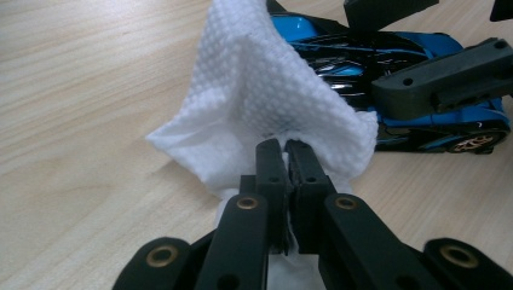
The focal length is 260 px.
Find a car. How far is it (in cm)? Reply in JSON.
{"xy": [351, 57], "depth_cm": 11.2}
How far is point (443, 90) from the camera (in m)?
0.090
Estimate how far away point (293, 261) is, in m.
0.080
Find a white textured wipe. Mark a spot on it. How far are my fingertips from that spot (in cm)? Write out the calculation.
Where the fingertips would meet: pixel (280, 160), depth ≈ 11.2 cm
White textured wipe: pixel (259, 99), depth ≈ 8.0 cm
Ahead = object depth − fingertip depth = 8.0 − 11.2 = -3.2 cm
Right of the fingertips ≈ -0.9 cm
Down from the fingertips ≈ -2.0 cm
Total distance = √(ahead² + right² + down²) = √((-3.2)² + (-0.9)² + (-2.0)²) = 3.9 cm
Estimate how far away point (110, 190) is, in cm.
9.9
